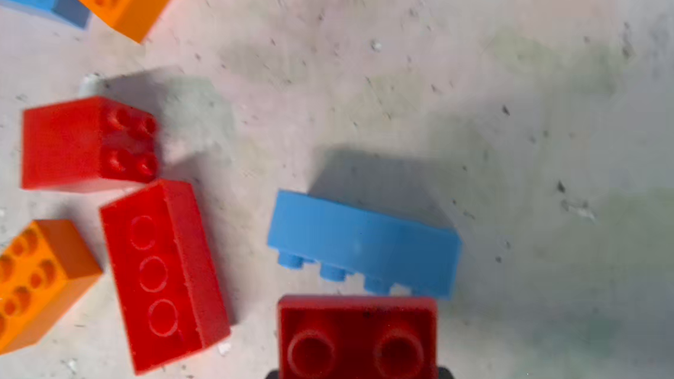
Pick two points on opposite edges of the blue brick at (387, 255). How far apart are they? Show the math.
Physical size ~ 6.3 cm
Endpoints: (270, 227), (455, 271)
Size in pixels = sqrt((455 - 270)**2 + (271 - 227)**2) = 190 px
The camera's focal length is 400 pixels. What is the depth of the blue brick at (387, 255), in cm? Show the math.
Depth = focal length * physical size / size in pixels = 400 * 6.3 / 190 = 13.3 cm
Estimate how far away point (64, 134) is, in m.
0.162
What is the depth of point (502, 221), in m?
0.153
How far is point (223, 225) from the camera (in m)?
0.177
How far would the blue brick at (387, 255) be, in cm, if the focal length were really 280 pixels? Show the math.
Depth = focal length * physical size / size in pixels = 280 * 6.3 / 190 = 9.3 cm
